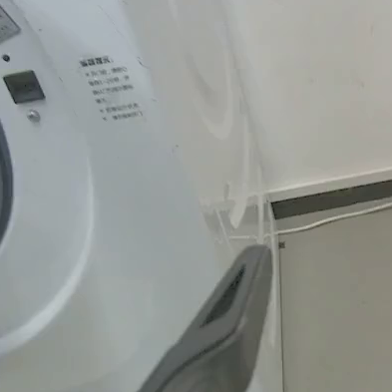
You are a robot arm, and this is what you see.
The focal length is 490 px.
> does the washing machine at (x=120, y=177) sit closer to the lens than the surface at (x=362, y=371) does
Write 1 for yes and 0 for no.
1
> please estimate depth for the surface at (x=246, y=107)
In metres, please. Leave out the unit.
0.918
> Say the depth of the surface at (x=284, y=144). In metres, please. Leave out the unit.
0.962
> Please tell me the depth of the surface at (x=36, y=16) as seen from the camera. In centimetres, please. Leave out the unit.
37.2
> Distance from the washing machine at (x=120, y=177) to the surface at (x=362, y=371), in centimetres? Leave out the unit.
44.6
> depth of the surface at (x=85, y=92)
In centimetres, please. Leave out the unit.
39.2
